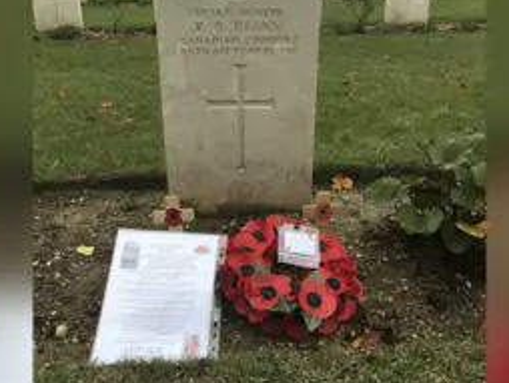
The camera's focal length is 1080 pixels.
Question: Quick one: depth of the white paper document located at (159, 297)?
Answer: Estimated at 2.10 metres.

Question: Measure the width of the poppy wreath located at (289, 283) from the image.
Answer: Around 0.27 metres, I'd say.

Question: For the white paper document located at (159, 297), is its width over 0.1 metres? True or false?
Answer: True

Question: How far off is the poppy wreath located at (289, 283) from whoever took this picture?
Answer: Roughly 2.13 metres from the viewpoint.

